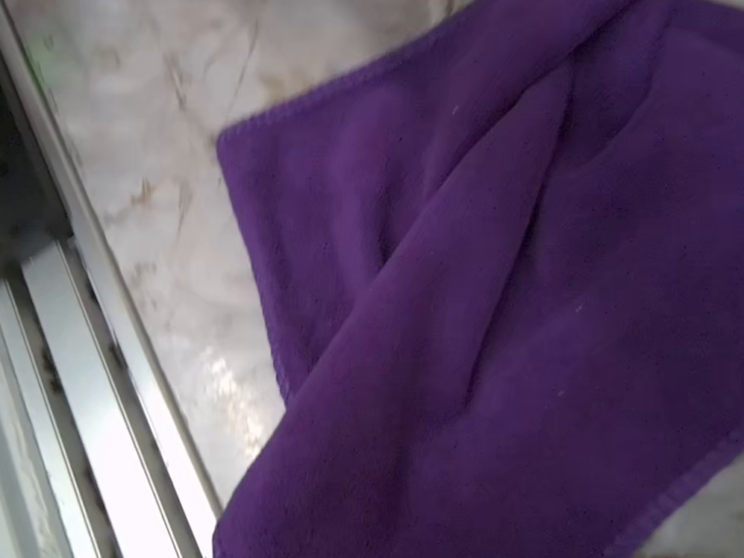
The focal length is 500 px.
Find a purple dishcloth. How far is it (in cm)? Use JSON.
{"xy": [574, 224], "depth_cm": 16.9}
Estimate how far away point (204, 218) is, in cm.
21.7
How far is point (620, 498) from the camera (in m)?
0.153
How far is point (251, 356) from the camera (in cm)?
19.6
